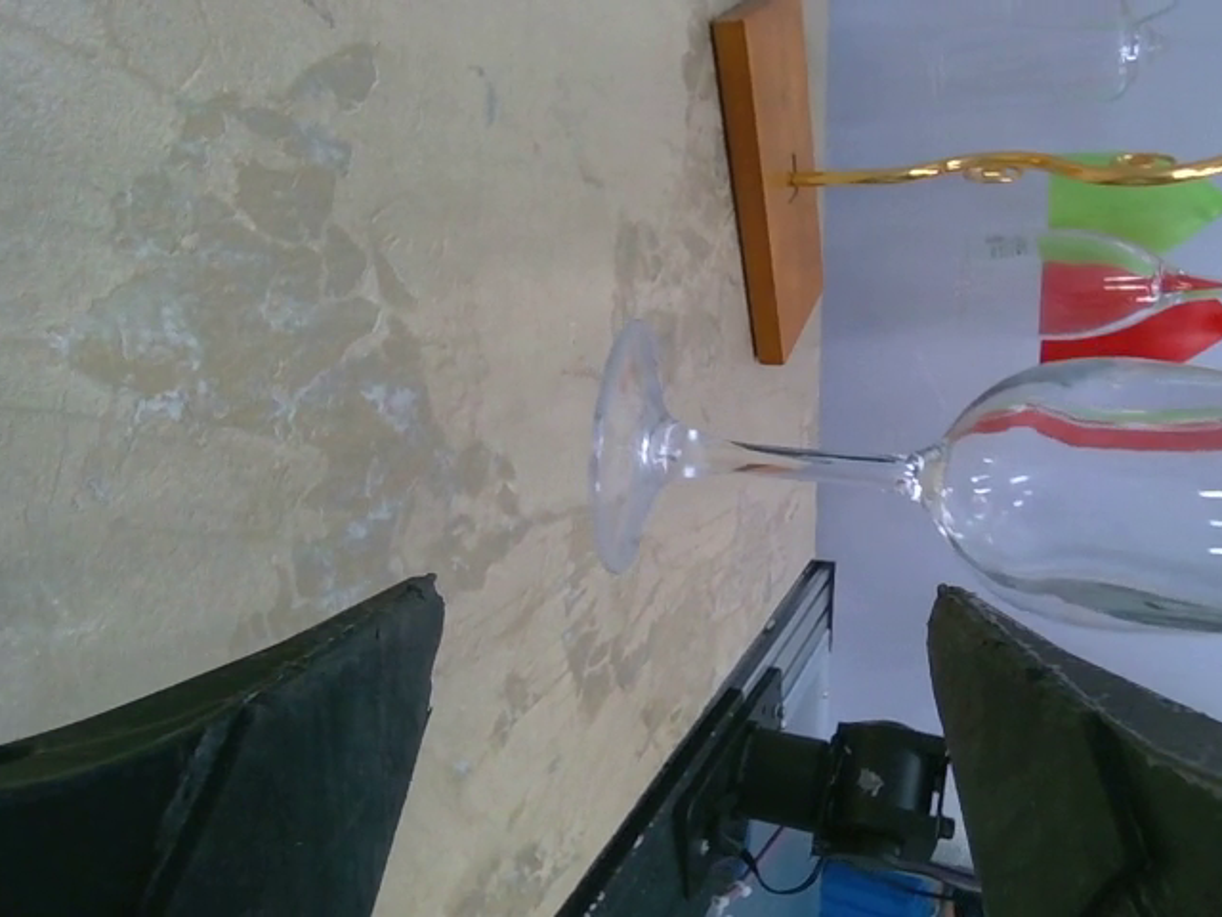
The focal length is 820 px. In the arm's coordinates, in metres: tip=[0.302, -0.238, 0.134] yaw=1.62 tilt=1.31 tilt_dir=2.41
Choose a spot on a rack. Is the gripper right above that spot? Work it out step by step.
Rack: at (779, 182)
Where the gripper would land: (211, 550)
Error right in the image ≈ 0.372 m
Error up in the image ≈ 0.170 m
Image right, in the arm's axes = (cos(yaw), sin(yaw)) = (cos(1.62), sin(1.62)) = (-0.049, 0.999)
Image up, in the arm's axes = (-sin(yaw), cos(yaw)) = (-0.999, -0.049)
Move = error right * image right + error up * image up = 0.372 * (-0.049, 0.999) + 0.170 * (-0.999, -0.049) = (-0.188, 0.363) m
Target = tip + move = (0.302, -0.238) + (-0.188, 0.363) = (0.114, 0.125) m
Distance to move = sqrt((-0.188)^2 + 0.363^2) = 0.409 m
Lined up (within 0.02 m)? 0.409 >= 0.02, so no
